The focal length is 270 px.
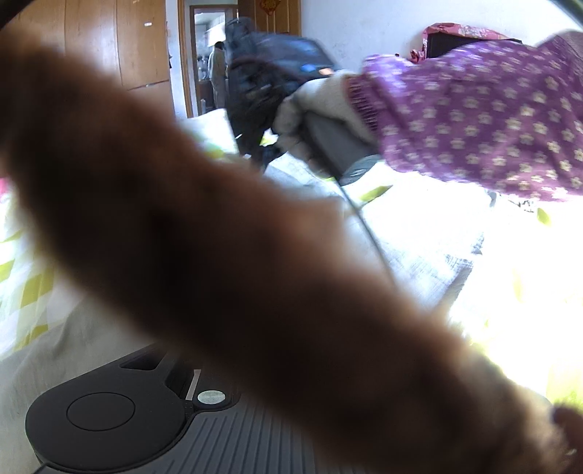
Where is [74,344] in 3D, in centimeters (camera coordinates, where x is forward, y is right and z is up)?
(15.8, -17.5, -7.4)

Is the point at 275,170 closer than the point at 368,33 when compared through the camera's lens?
Yes

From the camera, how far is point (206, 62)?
4.10m

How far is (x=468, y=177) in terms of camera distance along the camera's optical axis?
160 mm

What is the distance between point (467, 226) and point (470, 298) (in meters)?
0.14

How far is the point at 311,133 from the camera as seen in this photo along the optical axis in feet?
0.71

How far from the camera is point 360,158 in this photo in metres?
0.20

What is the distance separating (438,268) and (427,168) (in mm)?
98

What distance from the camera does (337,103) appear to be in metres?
0.19

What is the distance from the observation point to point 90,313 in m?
0.18

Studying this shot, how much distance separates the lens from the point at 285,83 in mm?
205

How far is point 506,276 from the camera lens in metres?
0.21

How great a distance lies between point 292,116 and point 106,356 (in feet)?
0.82

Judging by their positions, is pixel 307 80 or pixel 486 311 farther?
pixel 307 80

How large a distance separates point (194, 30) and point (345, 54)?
106.67 inches

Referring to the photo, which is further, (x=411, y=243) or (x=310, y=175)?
(x=310, y=175)

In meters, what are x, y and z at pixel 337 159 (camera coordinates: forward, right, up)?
(0.204, 0.035, 0.072)

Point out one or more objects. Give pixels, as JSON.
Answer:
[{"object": "purple patterned sleeve", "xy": [474, 120]}]
